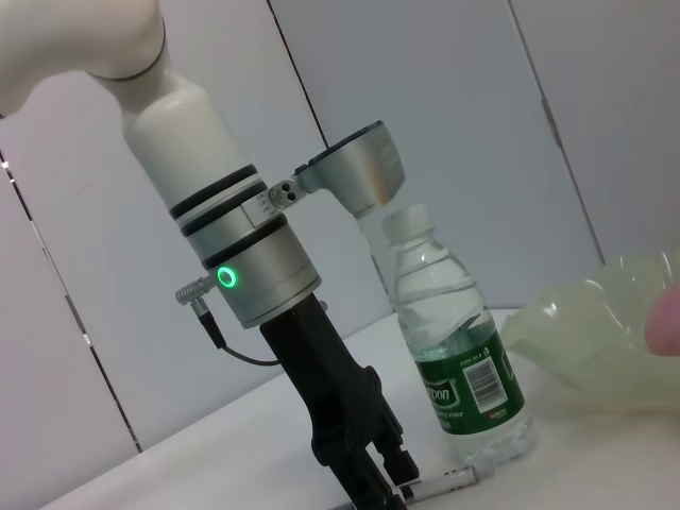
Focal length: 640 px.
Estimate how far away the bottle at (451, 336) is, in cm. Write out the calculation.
Real span ≈ 17.5 cm
Endpoints: (401, 210), (502, 464)
Span in pixels = √((502 - 401)² + (464 - 210)²) = 273 px
Distance from the camera = focal length · real span / span in pixels = 640 · 17.5 / 273 = 41.0 cm
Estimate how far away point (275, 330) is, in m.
0.37
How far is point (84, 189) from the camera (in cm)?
79.6
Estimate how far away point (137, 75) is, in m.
0.36
